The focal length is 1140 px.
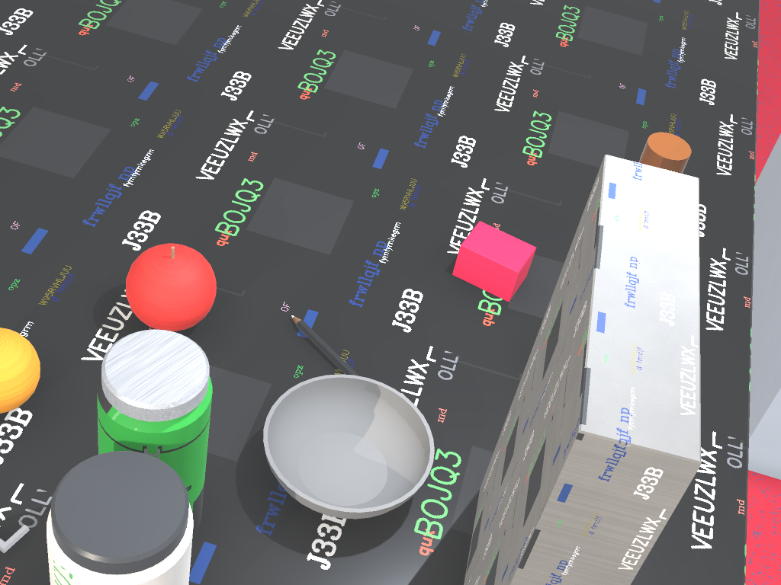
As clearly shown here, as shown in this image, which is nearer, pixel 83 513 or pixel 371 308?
pixel 83 513

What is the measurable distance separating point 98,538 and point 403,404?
283 millimetres

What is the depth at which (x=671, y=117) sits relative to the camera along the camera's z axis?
121.2 cm

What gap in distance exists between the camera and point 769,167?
2416 mm

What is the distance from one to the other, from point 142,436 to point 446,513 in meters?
0.250

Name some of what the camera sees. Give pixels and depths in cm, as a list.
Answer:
- box [602, 396]: 48.5 cm
- bowl [348, 445]: 82.7 cm

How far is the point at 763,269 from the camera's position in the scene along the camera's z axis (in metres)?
2.210

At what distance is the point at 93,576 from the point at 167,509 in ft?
0.167

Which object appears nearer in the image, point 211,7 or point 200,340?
point 200,340

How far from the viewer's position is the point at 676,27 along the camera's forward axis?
135.1 cm

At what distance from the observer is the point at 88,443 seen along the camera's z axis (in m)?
0.796

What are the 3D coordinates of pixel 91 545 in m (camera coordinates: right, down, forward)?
(-0.156, 0.132, 0.596)

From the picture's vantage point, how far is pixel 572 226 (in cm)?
105.5

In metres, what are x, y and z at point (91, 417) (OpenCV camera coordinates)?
(-0.212, 0.089, 0.813)

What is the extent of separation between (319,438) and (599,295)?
1.142ft

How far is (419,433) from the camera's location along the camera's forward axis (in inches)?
32.08

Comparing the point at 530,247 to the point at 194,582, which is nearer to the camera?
the point at 194,582

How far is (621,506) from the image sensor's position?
0.496 m
